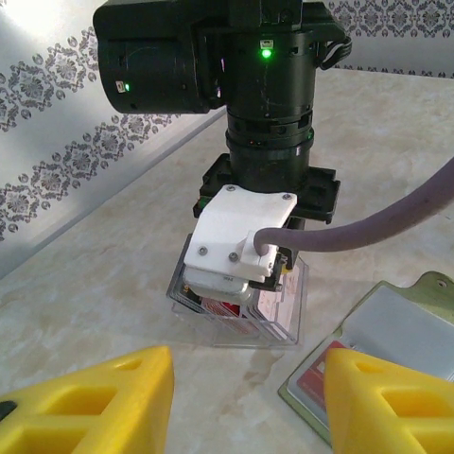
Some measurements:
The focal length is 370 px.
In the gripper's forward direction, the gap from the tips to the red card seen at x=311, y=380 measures 16.5 centimetres.
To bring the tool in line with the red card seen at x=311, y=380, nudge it right.
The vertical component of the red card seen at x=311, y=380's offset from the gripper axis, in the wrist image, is 18.9 centimetres down.
